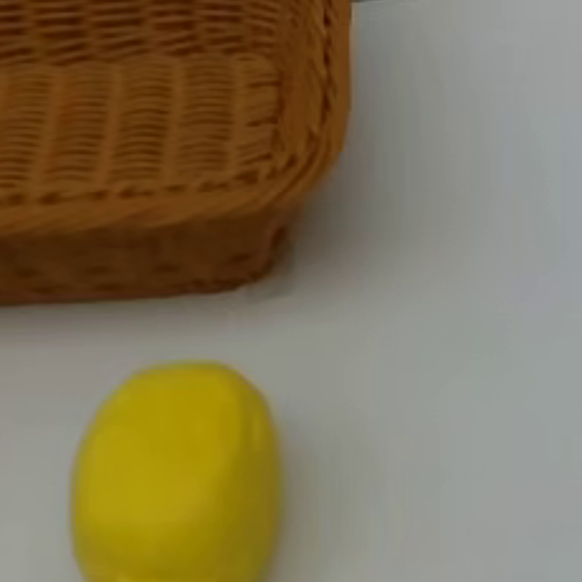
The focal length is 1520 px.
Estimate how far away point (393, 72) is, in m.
0.64
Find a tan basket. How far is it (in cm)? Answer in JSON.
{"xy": [34, 105], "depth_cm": 63.9}
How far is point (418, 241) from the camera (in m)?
0.57
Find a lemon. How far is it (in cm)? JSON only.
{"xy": [175, 482], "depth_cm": 42.2}
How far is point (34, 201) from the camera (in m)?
0.50
